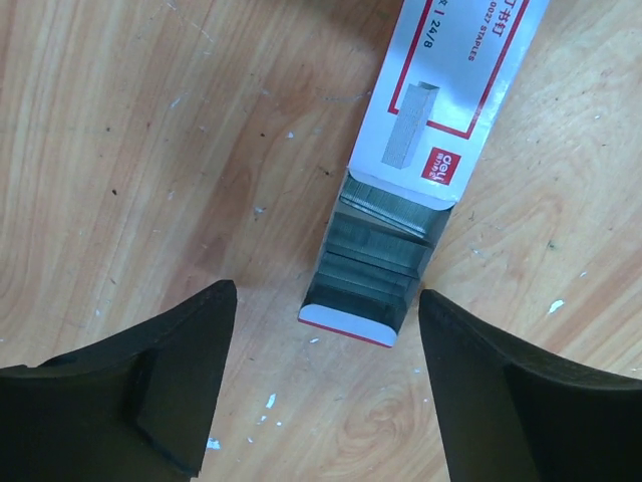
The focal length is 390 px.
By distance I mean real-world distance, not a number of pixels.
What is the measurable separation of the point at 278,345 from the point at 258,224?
0.176 ft

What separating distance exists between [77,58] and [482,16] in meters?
0.128

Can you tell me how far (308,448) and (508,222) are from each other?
0.135 m

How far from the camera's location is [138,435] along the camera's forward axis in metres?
0.078

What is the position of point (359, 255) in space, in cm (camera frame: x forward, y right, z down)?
(13.9, 1.2, 0.4)

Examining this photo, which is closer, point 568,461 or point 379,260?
point 568,461

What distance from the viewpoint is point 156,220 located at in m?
0.148

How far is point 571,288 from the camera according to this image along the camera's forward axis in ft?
0.488

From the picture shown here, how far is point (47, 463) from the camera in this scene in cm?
5.7

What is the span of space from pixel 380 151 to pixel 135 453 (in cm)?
10.1

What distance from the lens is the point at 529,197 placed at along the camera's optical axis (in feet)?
0.451

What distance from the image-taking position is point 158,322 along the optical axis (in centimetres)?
10.0

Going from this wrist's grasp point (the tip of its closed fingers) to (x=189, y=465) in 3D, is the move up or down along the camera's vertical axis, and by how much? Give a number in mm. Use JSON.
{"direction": "down", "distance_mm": 41}

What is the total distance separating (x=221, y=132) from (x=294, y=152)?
0.026m

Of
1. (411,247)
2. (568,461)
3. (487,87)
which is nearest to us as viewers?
(568,461)

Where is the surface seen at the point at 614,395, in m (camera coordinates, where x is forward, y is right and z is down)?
(0.048, 0.035, 0.019)

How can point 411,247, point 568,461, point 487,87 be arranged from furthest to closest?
point 411,247 > point 487,87 > point 568,461

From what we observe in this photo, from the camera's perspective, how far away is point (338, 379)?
16.9cm

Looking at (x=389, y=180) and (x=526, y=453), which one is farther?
(x=389, y=180)

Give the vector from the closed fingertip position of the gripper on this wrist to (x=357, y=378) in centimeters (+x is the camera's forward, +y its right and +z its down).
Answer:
(1.9, 1.4, 3.9)

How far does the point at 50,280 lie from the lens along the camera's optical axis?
0.523ft

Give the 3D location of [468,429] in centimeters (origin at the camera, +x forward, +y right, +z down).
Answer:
(9.6, 3.5, 4.6)

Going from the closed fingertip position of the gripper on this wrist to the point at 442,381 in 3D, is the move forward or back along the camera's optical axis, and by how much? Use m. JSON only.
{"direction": "back", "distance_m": 0.032}

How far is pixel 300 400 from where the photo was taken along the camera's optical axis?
17.4 cm

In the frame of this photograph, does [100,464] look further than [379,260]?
No

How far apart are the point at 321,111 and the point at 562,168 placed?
0.278 ft

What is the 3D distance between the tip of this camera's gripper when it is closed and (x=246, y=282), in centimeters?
3.2
